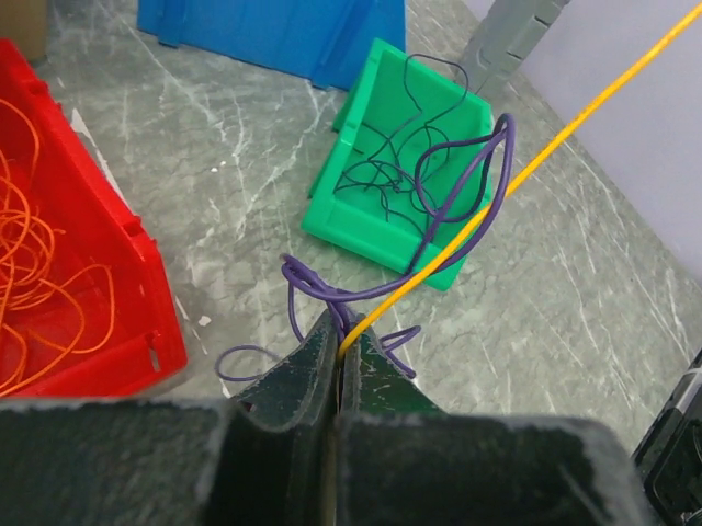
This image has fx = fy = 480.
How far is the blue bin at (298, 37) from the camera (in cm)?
40.9
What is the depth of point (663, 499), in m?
0.38
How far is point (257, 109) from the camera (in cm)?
40.3
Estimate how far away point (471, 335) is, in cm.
38.4
